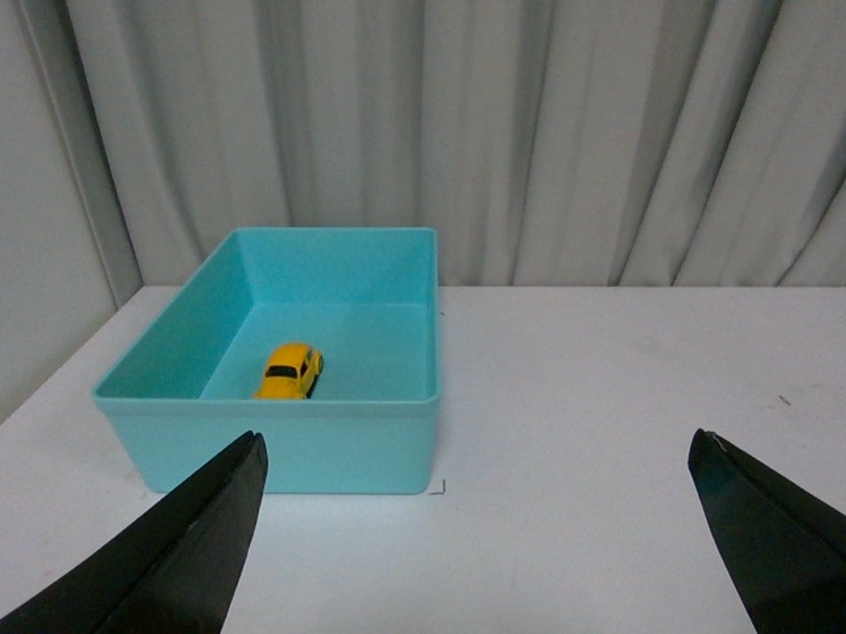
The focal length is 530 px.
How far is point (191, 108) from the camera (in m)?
0.57
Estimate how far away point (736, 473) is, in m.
0.09
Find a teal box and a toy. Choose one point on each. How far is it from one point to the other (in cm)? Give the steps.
Teal box: pixel (295, 297), depth ~ 64.3 cm
Toy: pixel (295, 363), depth ~ 47.3 cm
Difference in the image plane ~ 7.9 cm
Depth difference = 64.3 - 47.3 = 17.0 cm
Total distance = sqrt(difference in the image plane**2 + depth difference**2) = sqrt(7.9**2 + 17.0**2) = 18.7 cm
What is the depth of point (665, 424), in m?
0.49
